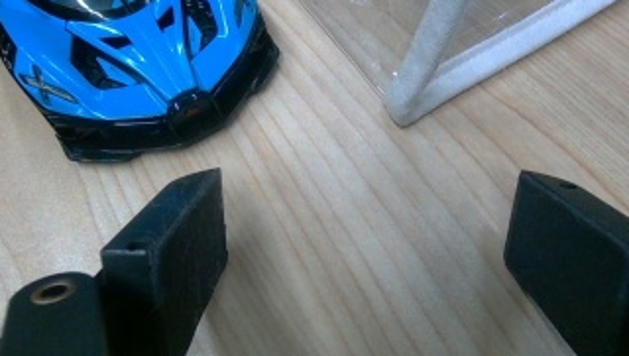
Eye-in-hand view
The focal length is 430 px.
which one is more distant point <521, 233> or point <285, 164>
Point <285, 164>.
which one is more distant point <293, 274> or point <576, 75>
Point <576, 75>.
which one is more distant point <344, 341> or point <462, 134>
Point <462, 134>.
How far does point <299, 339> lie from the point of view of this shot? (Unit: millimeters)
About 96 mm.
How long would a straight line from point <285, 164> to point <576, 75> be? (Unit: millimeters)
About 95 mm.
